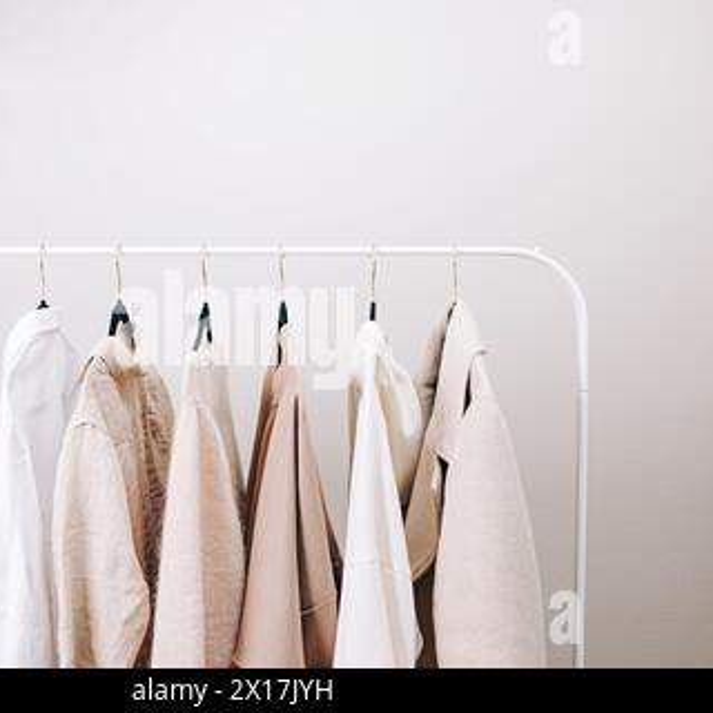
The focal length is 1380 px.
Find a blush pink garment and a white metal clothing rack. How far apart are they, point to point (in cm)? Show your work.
Blush pink garment: at (469, 518), depth ≈ 195.5 cm
White metal clothing rack: at (279, 252), depth ≈ 213.0 cm
Offset across the image ≈ 47.0 cm
Depth offset = 213.0 − 195.5 = 17.5 cm
Straight-line distance = √(offset across the image² + depth offset²) = √(47.0² + 17.5²) = 50.2 cm
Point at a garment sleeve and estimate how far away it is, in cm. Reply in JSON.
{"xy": [94, 558], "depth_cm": 196.6}
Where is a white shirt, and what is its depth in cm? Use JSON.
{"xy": [18, 504], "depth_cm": 201.1}
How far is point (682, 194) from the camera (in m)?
2.79
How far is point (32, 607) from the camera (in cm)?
199.3
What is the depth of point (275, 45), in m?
2.81
